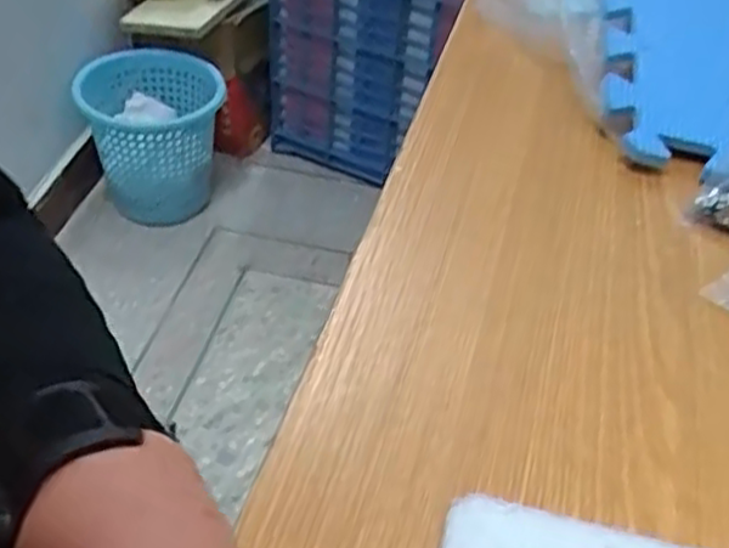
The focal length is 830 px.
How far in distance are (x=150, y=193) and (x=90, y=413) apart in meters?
1.546

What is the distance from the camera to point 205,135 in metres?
1.722

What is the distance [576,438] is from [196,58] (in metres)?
1.535

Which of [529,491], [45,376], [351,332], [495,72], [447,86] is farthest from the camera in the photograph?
[447,86]

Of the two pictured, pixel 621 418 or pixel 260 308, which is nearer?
pixel 621 418

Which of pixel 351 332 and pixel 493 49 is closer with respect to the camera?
pixel 351 332

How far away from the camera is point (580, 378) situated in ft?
1.160

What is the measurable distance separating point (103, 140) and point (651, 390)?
145.3cm

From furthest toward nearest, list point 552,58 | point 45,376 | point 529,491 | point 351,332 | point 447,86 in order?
1. point 447,86
2. point 552,58
3. point 351,332
4. point 529,491
5. point 45,376

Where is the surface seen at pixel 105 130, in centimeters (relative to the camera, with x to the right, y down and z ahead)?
(-49.9, -27.6, 161.2)

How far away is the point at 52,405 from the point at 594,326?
235mm

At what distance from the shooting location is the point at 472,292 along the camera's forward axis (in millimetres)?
389

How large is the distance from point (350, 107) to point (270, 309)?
0.589m

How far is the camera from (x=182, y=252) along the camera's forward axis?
1748 mm

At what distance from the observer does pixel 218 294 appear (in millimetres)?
1720

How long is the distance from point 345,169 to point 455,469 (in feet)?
5.470

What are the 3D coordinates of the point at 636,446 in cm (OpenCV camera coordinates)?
(11.0, 7.0, 33.4)

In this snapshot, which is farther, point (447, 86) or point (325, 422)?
point (447, 86)

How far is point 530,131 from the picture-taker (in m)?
0.658

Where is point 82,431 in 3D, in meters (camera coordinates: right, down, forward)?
(-0.081, 0.045, 0.239)

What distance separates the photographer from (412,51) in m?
1.768

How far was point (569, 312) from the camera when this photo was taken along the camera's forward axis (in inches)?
15.18

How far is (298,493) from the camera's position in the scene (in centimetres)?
30.3
